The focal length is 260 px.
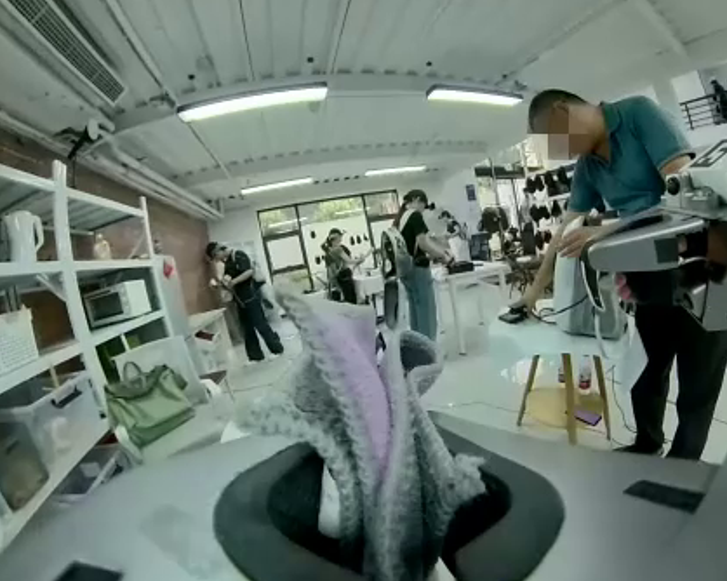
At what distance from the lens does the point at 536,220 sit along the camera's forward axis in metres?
3.433

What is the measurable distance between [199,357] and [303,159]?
126.95 inches

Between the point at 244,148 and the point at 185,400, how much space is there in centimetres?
329.7

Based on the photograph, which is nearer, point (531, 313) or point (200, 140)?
point (531, 313)

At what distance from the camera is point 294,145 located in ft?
11.552

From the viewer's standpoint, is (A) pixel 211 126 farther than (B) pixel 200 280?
No

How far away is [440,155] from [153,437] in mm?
5291

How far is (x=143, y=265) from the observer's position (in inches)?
67.41

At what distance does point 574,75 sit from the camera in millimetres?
1981

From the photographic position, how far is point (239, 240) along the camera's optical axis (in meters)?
5.179

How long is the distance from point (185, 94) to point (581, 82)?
4389mm

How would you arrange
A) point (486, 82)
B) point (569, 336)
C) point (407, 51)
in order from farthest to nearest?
point (486, 82), point (407, 51), point (569, 336)

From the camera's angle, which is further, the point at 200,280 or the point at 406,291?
the point at 200,280

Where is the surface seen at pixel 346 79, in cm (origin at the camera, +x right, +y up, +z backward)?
(-17.7, 199.7, -207.6)

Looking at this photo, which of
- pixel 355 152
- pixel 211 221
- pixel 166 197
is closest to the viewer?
pixel 166 197

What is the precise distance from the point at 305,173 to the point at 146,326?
3551mm

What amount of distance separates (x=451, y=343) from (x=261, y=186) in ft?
12.548

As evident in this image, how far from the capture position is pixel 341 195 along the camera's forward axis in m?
5.060

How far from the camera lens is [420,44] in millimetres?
1748

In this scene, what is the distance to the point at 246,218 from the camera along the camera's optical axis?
511.6cm

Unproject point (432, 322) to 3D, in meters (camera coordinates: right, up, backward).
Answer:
(0.621, -0.295, -2.321)

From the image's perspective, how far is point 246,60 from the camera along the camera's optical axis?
1617mm

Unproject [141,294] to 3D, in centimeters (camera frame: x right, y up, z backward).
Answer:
(-168.5, -4.1, -167.8)
